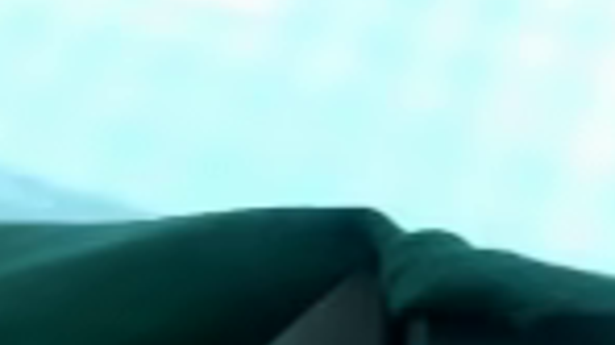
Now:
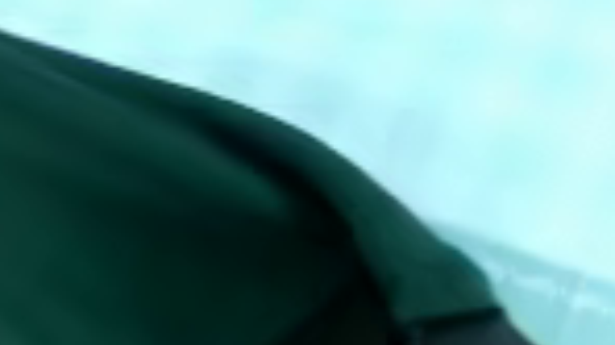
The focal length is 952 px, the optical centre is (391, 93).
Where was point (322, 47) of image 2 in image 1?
[226, 115]
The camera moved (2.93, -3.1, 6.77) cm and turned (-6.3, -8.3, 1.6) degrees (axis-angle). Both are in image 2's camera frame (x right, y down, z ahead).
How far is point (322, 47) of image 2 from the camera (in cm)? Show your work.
In image 1: (226, 115)
Lens distortion: small
Corrected for the turn = (226, 115) rotated by (6.3, 8.3, -1.6) degrees = (365, 13)
Parallax in x = 365 - 322 = 43 px
Pixels from centre = 365 - 391 = -26 px
Depth = (focal length * move right - pixels from centre * move ahead) / parallax = (952 * 2.93 - (-26) * 6.77) / 43 = (2789.36 - (-176.02)) / 43 = 2965.38 / 43 = 69.0 cm
